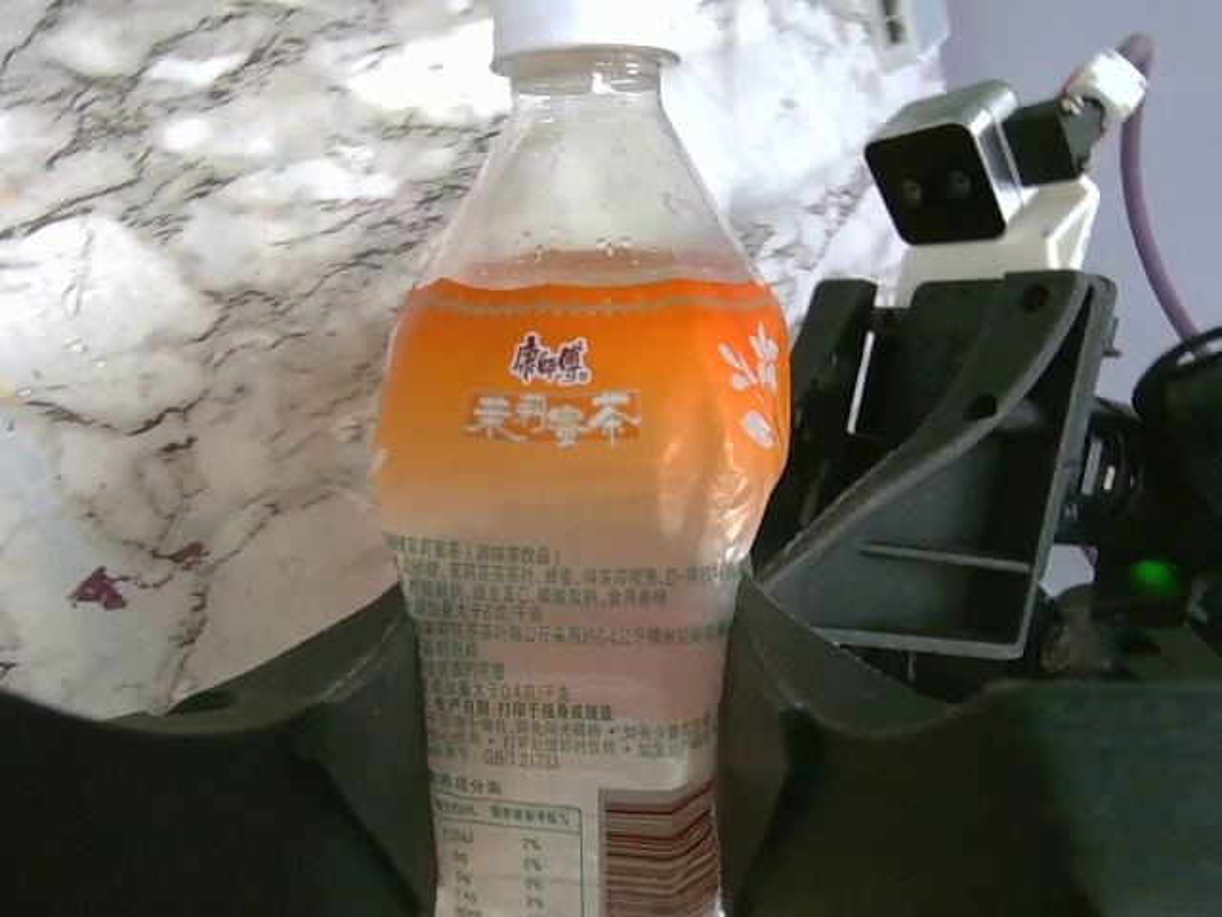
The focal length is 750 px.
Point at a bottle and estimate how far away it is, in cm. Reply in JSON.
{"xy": [583, 438], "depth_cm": 9.7}
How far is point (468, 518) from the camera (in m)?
0.101
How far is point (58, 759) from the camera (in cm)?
4.1
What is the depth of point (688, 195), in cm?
11.6
